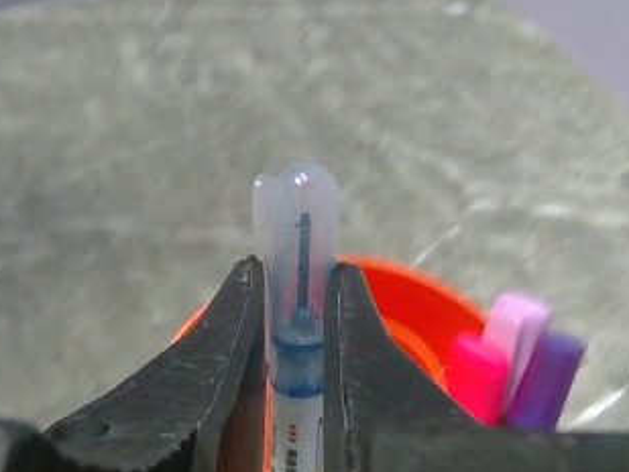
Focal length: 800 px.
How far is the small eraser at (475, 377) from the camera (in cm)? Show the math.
True span ≈ 2.3 cm
Edge pixels: (446, 372), (506, 384)
Span in the image = √((506 − 446)² + (384 − 372)²) = 61 px
Distance from the camera = focal length × true span / span in the image = 800 × 2.3 / 61 = 30.2 cm
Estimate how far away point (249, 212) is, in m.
0.485
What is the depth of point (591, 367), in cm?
42.4
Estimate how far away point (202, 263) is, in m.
0.456
